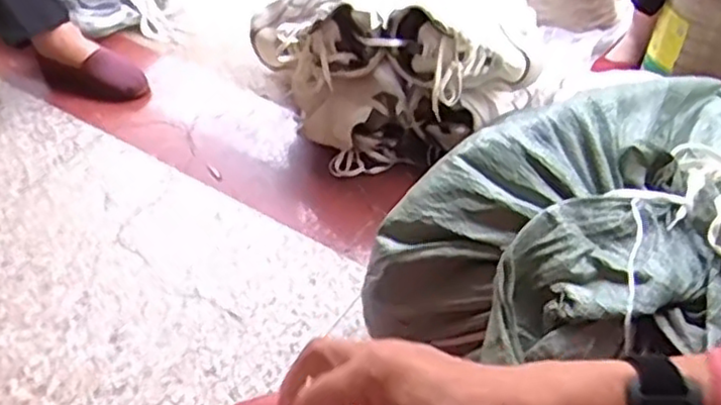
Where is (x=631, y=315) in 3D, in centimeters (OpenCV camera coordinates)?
(25.4, 10.6, 65.0)

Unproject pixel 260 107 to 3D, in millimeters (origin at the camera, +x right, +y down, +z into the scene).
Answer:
(-181, -175, 1340)

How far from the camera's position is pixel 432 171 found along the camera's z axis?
0.800 metres

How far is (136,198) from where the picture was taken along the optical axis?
1202 mm

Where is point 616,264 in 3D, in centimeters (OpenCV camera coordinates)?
(26.0, 6.3, 70.4)

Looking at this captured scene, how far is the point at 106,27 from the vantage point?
152.8cm

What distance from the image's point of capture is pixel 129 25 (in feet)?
5.121

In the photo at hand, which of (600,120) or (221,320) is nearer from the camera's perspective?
(600,120)

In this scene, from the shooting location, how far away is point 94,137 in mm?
1315

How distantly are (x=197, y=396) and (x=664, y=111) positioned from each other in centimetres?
71.0

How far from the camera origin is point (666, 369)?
34.6 centimetres

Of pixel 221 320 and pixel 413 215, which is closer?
pixel 413 215

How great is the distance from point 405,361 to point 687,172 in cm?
55.8

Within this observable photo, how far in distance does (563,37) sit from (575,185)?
97.6 cm

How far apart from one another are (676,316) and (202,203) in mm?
768

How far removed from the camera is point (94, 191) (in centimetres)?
121.2

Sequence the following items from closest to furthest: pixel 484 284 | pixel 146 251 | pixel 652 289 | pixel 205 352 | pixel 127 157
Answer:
pixel 652 289 → pixel 484 284 → pixel 205 352 → pixel 146 251 → pixel 127 157

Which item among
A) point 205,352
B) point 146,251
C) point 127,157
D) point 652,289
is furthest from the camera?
point 127,157

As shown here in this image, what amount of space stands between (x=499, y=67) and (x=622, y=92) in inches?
11.15

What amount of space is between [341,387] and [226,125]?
997 millimetres

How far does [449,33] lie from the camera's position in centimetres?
105.0

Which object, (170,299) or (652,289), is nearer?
(652,289)

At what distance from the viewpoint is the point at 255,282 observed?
3.501ft
